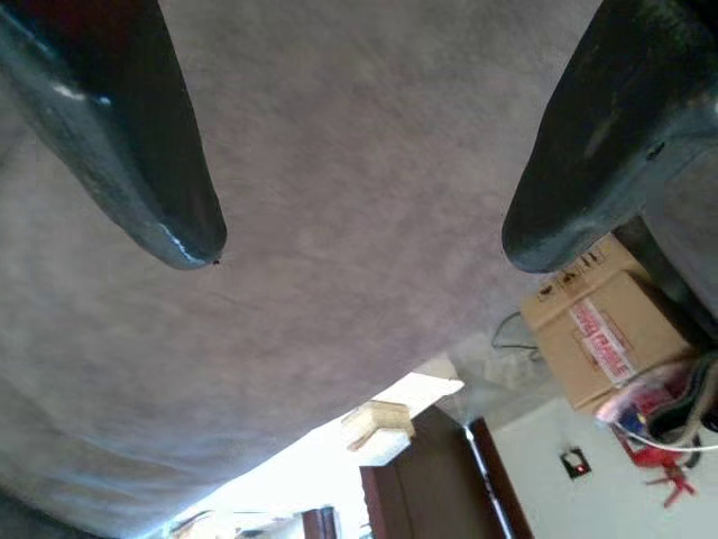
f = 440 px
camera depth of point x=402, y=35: 16 centimetres.
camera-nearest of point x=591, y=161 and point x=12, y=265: Point x=591, y=161.
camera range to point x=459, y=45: 16 centimetres.
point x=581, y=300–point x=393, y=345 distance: 81 centimetres.
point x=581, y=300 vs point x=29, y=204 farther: Point x=581, y=300.
